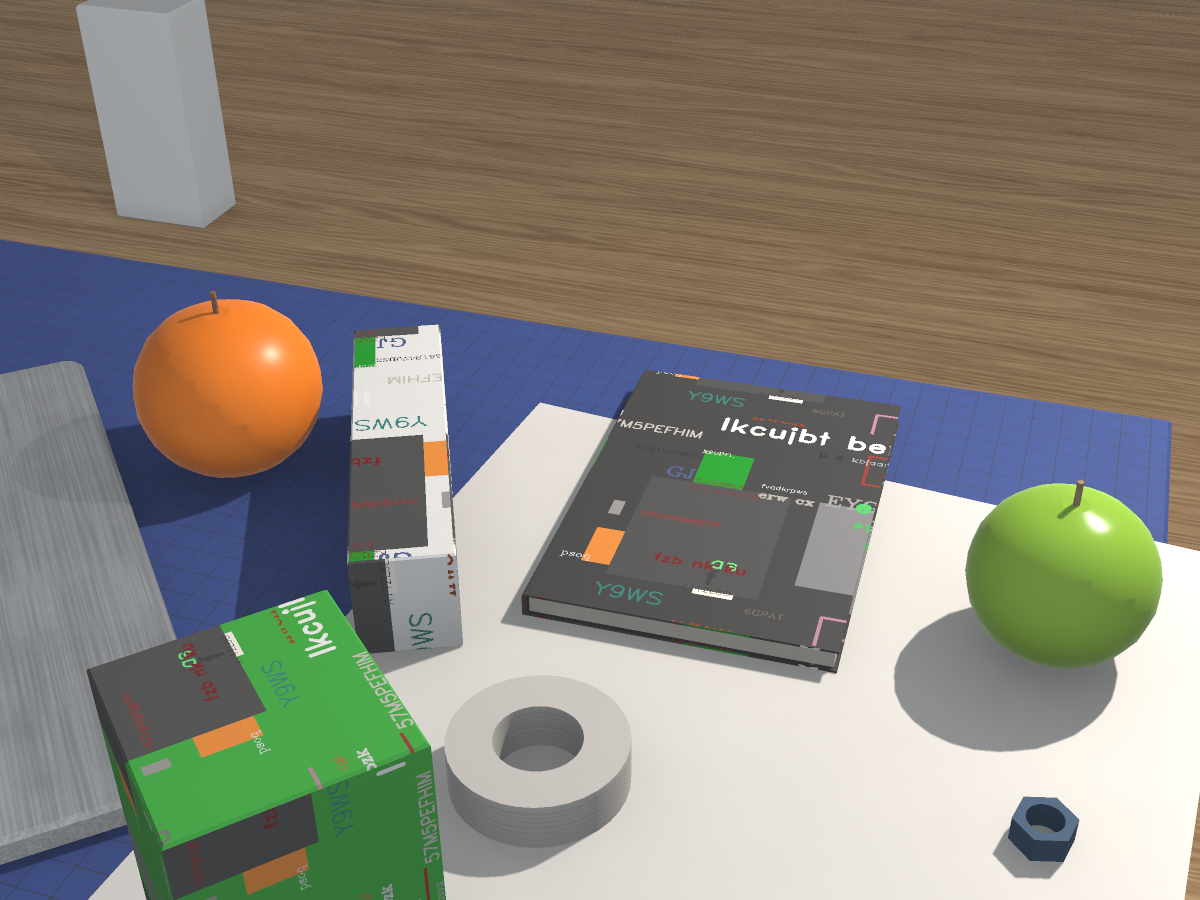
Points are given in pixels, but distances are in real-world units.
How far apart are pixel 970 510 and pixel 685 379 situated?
0.514 feet

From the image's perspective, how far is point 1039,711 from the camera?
1.815 ft

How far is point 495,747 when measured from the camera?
52.5 centimetres

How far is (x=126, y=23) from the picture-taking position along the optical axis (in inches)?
104.10

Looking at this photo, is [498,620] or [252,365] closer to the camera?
[498,620]

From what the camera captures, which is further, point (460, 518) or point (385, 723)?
point (460, 518)

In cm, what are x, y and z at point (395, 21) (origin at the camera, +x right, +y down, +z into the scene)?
(-53.5, -112.1, 390.4)

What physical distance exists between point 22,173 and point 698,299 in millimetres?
1480

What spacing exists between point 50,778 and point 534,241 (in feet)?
7.600

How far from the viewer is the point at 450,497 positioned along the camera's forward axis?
594mm

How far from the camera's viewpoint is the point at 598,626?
59.5cm

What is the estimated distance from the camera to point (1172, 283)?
2605 mm

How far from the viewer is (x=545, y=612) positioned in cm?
60.2

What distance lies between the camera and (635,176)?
9.928 feet

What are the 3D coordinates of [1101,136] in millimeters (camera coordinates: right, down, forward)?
(1070, -669, 3183)

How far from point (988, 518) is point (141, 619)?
1.084ft

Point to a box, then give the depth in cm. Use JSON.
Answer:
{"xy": [401, 494], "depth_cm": 59.5}

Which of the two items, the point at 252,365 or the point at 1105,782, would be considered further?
the point at 252,365
